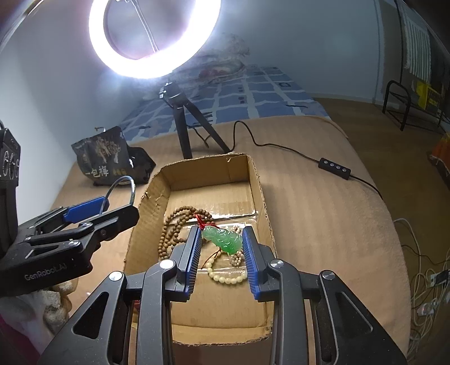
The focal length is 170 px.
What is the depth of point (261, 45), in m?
1.03
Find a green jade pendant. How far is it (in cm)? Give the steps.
Pixel: (227, 240)
Edges: (217, 246), (227, 230)
Span in pixels = sqrt((227 - 217)**2 + (246 - 230)**2) = 19 px
Real span ~ 1.4 cm
Depth = focal length * real span / span in pixels = 170 * 1.4 / 19 = 12.5 cm
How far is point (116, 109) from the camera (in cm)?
80.1
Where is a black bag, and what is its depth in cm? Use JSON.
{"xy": [105, 157], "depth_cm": 34.6}
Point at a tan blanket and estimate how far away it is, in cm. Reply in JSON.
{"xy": [330, 222], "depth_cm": 22.3}
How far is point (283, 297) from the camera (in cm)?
5.5
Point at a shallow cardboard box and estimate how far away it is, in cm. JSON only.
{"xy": [224, 314], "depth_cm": 16.7}
